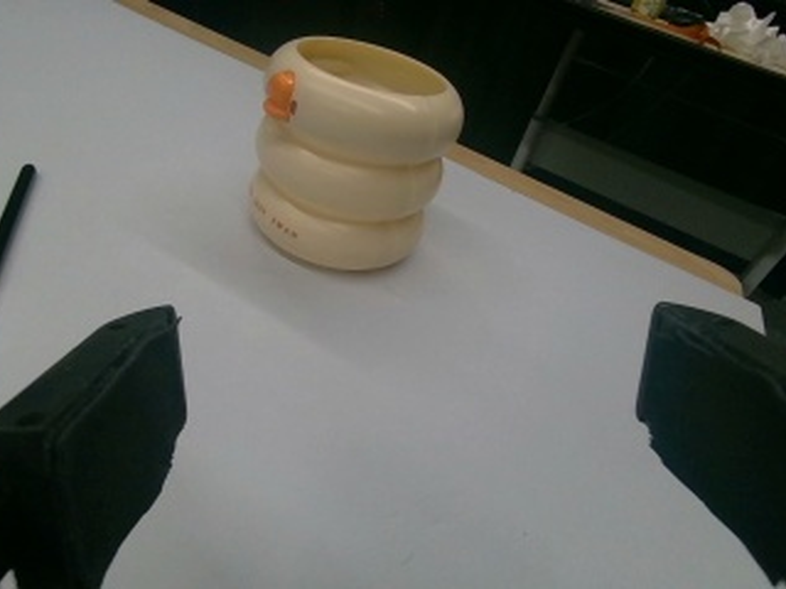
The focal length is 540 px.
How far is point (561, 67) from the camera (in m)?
1.512
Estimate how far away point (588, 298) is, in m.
0.343
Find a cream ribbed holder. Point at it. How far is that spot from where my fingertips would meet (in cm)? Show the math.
Where the fingertips would meet: at (407, 325), depth ≈ 11.2 cm
Cream ribbed holder: at (364, 109), depth ≈ 23.5 cm
Ahead = object depth − fingertip depth = 23.5 − 11.2 = 12.3 cm
Right of the fingertips ≈ -0.9 cm
Down from the fingertips ≈ -8.8 cm
Straight-line distance = √(ahead² + right² + down²) = √(12.3² + (-0.9)² + (-8.8)²) = 15.2 cm
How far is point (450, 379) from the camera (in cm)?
25.4
